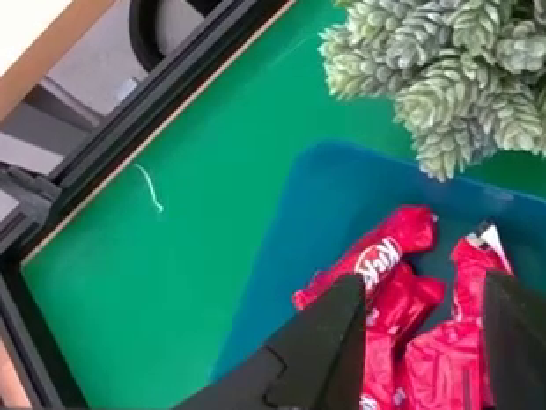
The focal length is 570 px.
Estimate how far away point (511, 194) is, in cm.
22.5
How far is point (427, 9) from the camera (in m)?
0.196
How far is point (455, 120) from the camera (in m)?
0.216
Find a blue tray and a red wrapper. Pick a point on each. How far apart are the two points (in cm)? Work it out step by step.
Blue tray: pixel (347, 182), depth ≈ 28.5 cm
Red wrapper: pixel (402, 238), depth ≈ 27.8 cm
Offset across the image ≈ 3.8 cm
Depth offset = 28.5 - 27.8 = 0.7 cm
Straight-line distance = √(offset across the image² + depth offset²) = √(3.8² + 0.7²) = 3.9 cm
